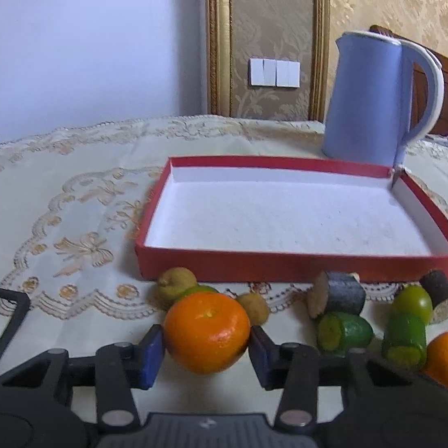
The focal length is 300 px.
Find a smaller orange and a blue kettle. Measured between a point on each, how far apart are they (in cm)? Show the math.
Smaller orange: at (206, 328), depth ≈ 13.5 cm
Blue kettle: at (369, 111), depth ≈ 38.2 cm
Offset across the image ≈ 36.0 cm
Depth offset = 38.2 − 13.5 = 24.7 cm
Total distance = √(offset across the image² + depth offset²) = √(36.0² + 24.7²) = 43.7 cm
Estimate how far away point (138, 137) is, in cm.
54.5
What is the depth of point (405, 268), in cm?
22.3
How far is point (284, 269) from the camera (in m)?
0.233
